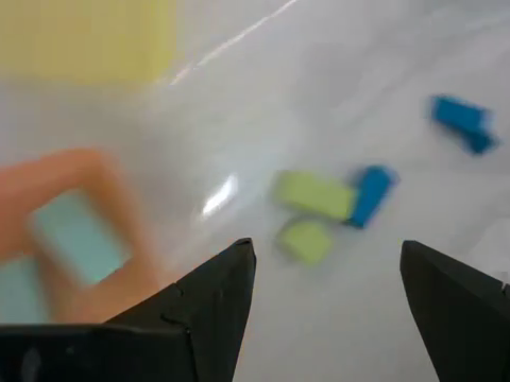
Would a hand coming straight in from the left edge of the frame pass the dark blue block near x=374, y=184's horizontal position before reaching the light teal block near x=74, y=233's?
No
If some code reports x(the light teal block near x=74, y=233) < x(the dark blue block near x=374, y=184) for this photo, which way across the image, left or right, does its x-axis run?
Right
